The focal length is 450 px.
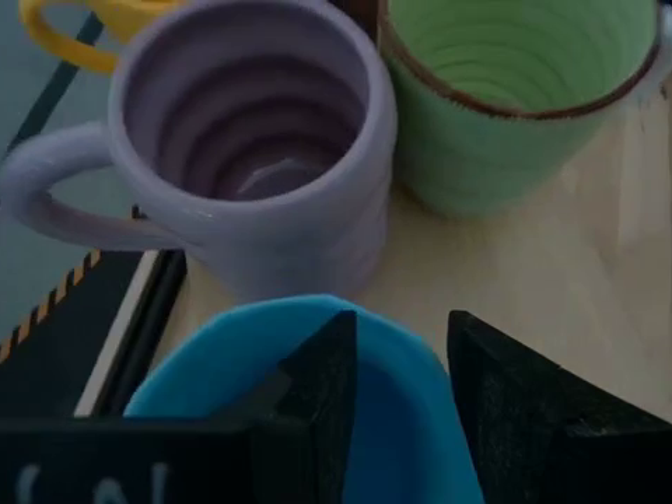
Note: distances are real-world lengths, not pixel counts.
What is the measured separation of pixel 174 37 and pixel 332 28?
4.6 cm

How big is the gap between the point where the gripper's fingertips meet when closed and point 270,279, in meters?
0.063

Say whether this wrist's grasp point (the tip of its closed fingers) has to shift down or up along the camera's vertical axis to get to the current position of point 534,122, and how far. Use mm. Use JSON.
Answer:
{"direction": "up", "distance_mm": 59}

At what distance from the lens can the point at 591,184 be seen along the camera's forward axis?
1.246 feet

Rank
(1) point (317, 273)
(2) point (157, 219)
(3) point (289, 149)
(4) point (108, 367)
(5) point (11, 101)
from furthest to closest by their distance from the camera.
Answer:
(5) point (11, 101) > (4) point (108, 367) > (3) point (289, 149) > (1) point (317, 273) > (2) point (157, 219)

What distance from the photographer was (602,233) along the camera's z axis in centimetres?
36.4

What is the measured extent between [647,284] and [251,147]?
336mm

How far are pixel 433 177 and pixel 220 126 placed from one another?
0.085 m

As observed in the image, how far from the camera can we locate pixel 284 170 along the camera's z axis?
0.198 metres

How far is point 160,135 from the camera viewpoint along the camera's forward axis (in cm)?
14.5

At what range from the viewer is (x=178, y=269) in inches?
14.68

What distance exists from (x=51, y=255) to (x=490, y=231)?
1.444m

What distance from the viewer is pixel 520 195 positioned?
0.192 metres

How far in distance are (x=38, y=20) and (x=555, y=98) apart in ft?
0.716

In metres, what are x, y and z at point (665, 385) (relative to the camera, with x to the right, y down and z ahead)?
(0.248, 0.101, 0.320)

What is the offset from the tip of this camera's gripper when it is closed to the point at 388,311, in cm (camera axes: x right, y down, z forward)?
(0.6, 0.7, 9.6)

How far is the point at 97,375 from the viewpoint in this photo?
1.135ft

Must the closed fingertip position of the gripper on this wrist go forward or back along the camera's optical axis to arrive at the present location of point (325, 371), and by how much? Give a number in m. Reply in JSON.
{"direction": "back", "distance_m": 0.035}

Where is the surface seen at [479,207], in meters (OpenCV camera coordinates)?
(0.065, -0.020, 0.202)

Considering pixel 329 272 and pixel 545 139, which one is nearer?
pixel 545 139

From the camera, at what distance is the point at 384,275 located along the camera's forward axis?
0.211 m

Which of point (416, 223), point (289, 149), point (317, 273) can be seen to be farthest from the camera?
point (416, 223)

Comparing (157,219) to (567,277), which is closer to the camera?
(157,219)

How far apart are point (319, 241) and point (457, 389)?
60 mm

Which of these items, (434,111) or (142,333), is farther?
(142,333)

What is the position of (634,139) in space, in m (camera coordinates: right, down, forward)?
(0.272, -0.103, 0.392)

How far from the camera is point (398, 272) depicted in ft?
0.693
